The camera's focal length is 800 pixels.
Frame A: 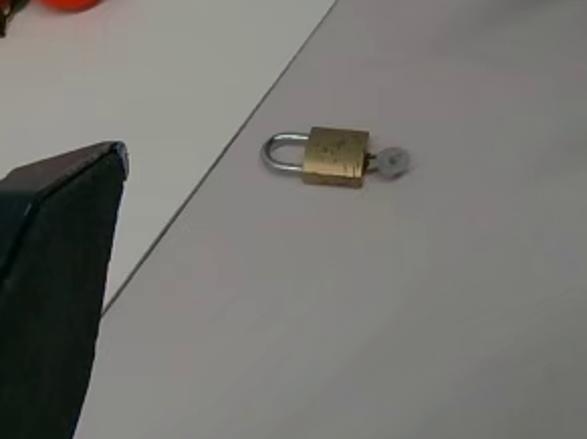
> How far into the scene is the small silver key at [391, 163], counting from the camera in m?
0.298 m.
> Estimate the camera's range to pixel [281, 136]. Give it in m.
0.312 m.
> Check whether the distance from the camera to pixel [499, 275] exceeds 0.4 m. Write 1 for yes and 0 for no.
0
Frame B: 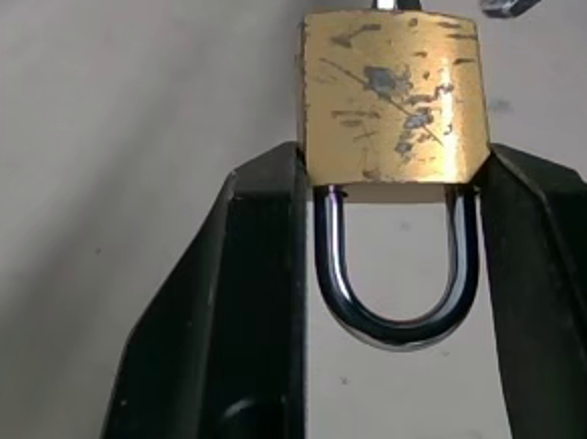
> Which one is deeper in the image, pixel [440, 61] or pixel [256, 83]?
Pixel [256, 83].
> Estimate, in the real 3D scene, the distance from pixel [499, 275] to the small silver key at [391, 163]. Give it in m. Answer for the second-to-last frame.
0.060 m.
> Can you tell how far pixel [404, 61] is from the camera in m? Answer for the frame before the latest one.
0.335 m.
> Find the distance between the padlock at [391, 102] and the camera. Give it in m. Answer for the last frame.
0.089 m.
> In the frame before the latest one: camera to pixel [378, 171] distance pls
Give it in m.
0.298 m.
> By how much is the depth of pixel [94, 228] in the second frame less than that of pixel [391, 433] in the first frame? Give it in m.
0.086 m.
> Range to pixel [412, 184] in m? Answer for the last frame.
0.089 m.
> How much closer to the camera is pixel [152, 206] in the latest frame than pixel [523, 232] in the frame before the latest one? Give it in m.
0.115 m.
